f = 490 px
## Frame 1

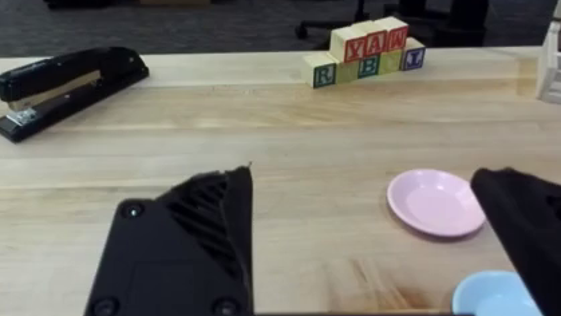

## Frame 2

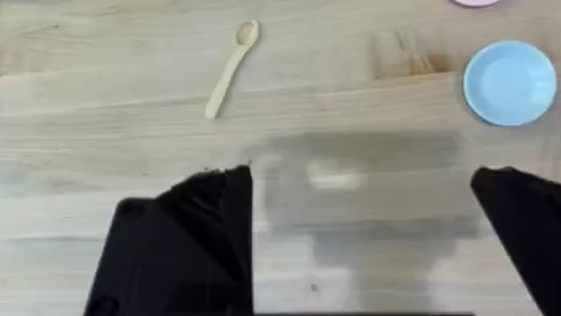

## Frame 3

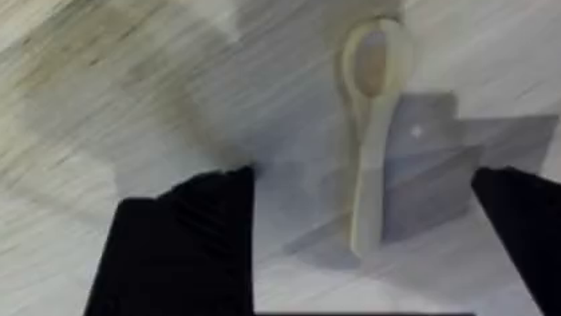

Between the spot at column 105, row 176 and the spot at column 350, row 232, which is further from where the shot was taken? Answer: The spot at column 350, row 232
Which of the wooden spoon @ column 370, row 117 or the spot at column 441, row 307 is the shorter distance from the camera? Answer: The wooden spoon @ column 370, row 117
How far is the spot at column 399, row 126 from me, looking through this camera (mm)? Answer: 203 mm
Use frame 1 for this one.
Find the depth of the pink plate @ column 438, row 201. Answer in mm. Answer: 423 mm
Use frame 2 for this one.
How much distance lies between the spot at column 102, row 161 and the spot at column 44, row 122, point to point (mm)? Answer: 82 mm
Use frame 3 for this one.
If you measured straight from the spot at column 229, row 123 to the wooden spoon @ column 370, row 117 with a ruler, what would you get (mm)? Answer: 56 mm
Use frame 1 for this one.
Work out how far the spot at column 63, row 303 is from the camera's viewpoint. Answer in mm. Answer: 338 mm
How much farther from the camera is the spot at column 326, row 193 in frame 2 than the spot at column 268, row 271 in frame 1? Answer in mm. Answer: 119 mm
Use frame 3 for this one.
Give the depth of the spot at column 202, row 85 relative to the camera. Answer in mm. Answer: 183 mm
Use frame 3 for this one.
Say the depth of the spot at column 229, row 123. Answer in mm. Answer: 193 mm
